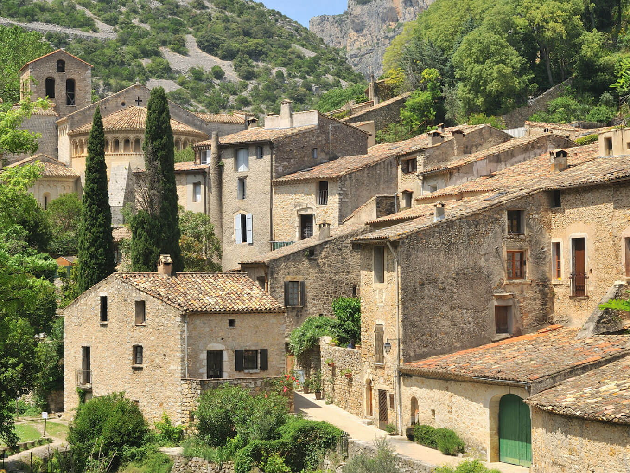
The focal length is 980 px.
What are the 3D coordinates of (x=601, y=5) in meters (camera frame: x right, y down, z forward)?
(21.52, -17.32, 73.86)

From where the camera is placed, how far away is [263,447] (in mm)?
33310

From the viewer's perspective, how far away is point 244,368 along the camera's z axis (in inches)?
1483

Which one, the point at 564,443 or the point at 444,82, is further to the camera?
the point at 444,82

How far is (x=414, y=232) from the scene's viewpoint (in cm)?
3435

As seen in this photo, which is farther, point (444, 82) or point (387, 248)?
point (444, 82)

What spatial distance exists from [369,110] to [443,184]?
2493 centimetres

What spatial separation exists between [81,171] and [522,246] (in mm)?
44361

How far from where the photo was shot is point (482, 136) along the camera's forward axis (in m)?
50.4

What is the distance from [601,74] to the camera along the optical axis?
67313 millimetres

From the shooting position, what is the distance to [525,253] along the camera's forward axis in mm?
36264

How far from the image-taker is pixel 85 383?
134ft

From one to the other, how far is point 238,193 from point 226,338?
1762 centimetres

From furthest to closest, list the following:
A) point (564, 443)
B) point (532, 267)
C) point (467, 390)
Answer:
1. point (532, 267)
2. point (467, 390)
3. point (564, 443)

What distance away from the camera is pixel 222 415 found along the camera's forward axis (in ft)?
114

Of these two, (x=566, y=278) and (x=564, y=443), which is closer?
(x=564, y=443)

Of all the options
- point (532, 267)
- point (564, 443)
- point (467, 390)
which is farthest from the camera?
point (532, 267)

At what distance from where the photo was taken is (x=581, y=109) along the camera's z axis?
65.9m

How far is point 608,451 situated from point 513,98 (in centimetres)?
4699

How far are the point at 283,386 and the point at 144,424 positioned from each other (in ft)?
17.8

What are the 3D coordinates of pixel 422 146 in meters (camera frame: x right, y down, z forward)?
(5.38, -4.52, 49.18)

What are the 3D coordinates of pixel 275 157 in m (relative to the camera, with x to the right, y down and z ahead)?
(-2.14, -4.22, 52.18)

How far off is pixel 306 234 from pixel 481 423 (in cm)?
2225
